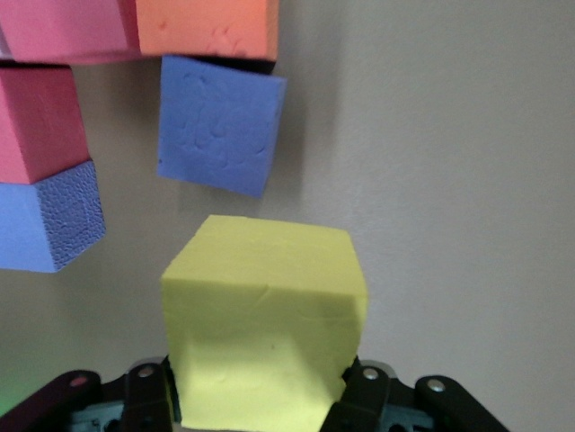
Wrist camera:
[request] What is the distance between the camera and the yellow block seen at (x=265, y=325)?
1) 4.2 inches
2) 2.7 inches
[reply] 1
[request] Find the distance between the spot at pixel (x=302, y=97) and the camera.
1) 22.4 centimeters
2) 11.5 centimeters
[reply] 1
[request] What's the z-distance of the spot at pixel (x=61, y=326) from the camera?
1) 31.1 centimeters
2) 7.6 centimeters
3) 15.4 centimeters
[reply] 1
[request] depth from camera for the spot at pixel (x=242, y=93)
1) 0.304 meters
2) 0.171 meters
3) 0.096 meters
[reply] 2
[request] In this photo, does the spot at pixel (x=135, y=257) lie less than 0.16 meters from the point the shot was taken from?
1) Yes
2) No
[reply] 2
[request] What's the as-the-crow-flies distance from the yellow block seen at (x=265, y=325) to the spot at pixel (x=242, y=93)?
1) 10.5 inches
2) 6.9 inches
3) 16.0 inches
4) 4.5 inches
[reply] 4
